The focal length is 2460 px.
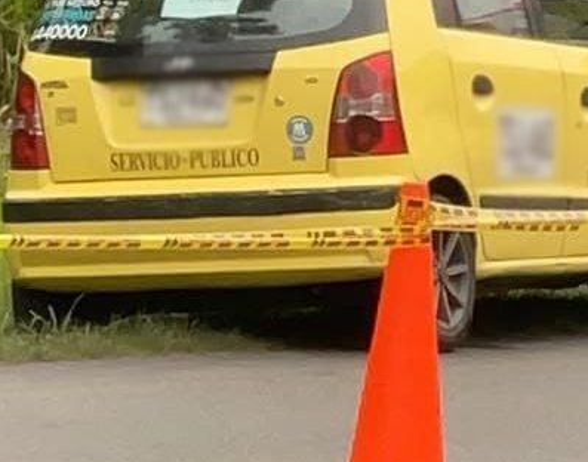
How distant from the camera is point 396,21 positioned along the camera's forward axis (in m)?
9.47

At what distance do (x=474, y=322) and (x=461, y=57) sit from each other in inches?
80.6

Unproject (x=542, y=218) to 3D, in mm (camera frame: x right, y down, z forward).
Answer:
(905, -46, 8975)

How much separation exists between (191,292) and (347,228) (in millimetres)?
972

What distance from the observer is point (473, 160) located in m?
9.79

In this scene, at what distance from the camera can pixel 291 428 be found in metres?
8.13

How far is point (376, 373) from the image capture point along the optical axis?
256 inches

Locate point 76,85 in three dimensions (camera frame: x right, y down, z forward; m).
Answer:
(-0.86, -0.57, 9.64)

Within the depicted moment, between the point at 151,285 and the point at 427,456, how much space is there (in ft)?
11.0

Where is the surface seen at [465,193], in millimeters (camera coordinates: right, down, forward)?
(680, -150, 9757)

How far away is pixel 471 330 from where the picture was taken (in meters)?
11.1

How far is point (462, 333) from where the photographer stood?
9.93 metres

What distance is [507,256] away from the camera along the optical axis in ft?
33.2

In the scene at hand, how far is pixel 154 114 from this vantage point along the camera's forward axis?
9.51 metres

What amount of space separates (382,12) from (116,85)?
1078 mm

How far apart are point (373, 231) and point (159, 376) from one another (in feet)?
3.17

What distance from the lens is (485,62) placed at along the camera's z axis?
9844mm

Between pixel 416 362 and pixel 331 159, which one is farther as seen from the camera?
pixel 331 159

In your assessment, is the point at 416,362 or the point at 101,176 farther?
the point at 101,176

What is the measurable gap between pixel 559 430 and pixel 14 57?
758 centimetres
